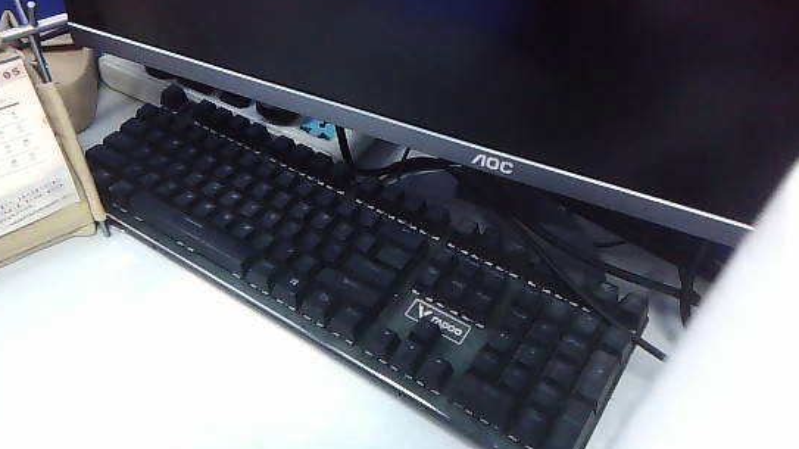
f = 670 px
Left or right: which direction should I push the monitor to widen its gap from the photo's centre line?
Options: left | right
right
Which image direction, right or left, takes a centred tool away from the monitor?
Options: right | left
left
